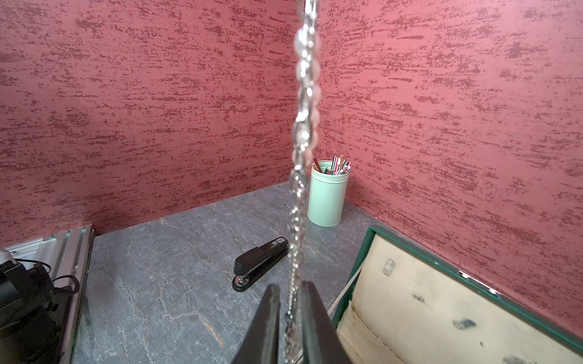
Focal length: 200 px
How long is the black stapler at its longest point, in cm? 14.7
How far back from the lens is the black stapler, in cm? 43.4
